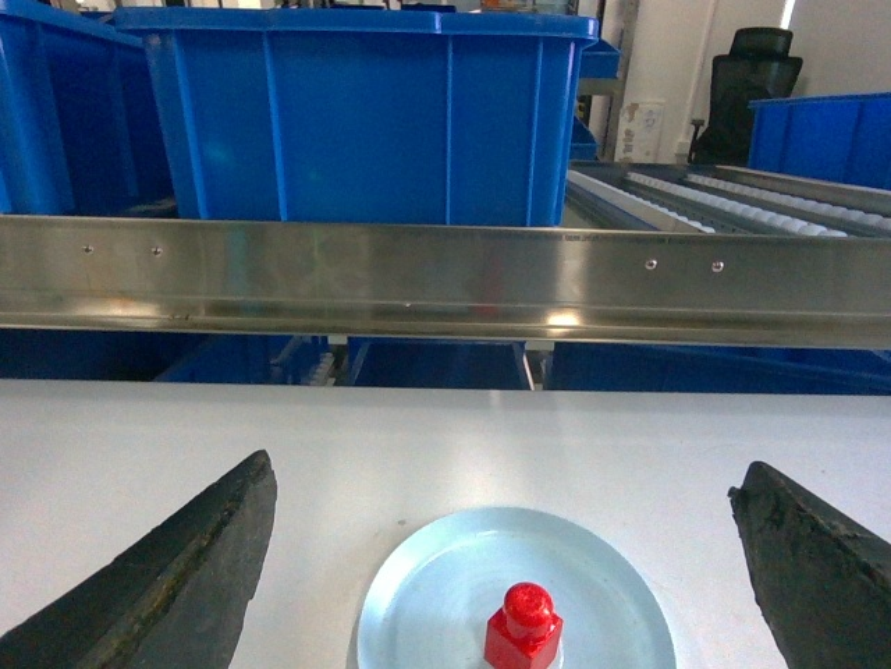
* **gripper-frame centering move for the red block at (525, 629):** right 0.026 m and down 0.205 m
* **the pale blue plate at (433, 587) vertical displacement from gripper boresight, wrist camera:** down 0.251 m
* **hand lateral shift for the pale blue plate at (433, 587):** left 0.027 m
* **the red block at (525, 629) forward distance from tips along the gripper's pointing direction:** 0.102 m
